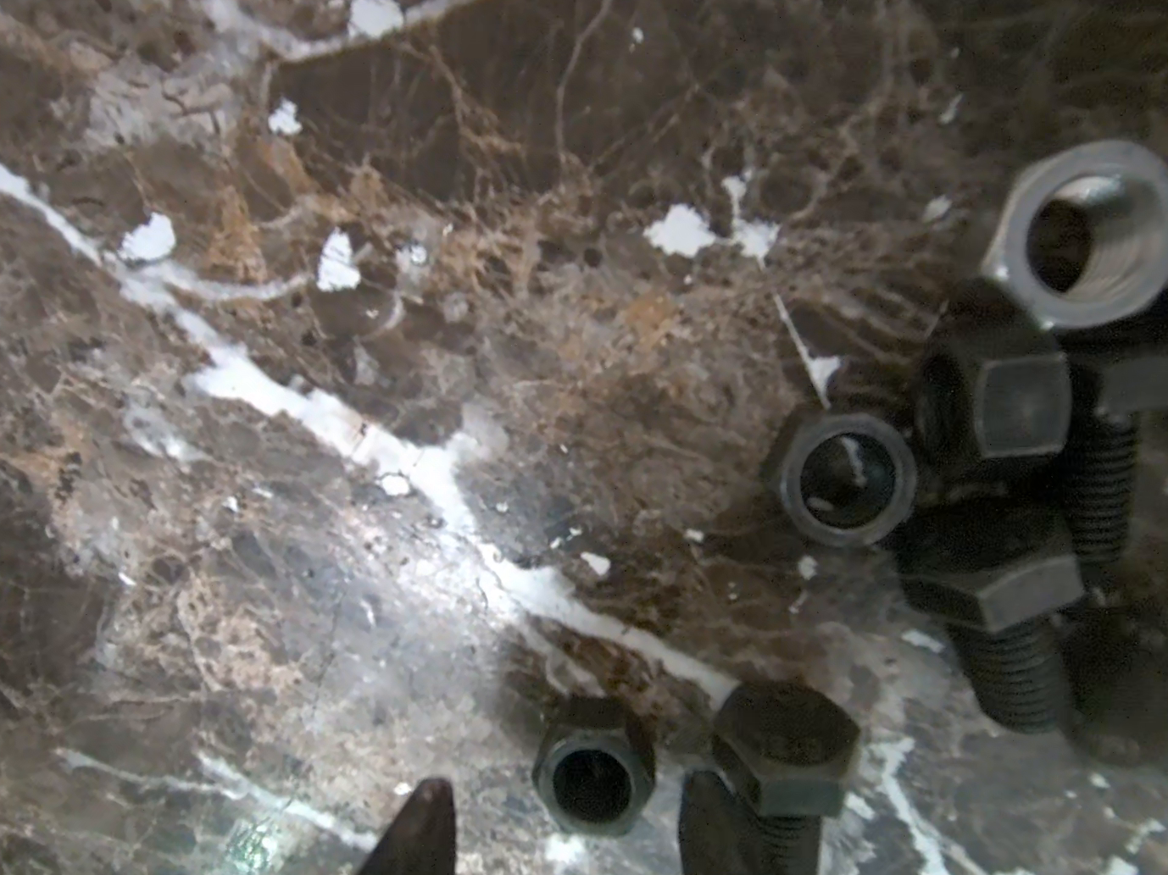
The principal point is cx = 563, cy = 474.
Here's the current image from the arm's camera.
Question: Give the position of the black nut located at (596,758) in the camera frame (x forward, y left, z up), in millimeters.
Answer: (110, -5, -50)

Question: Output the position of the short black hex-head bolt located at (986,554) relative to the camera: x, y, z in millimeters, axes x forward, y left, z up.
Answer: (83, -60, -10)

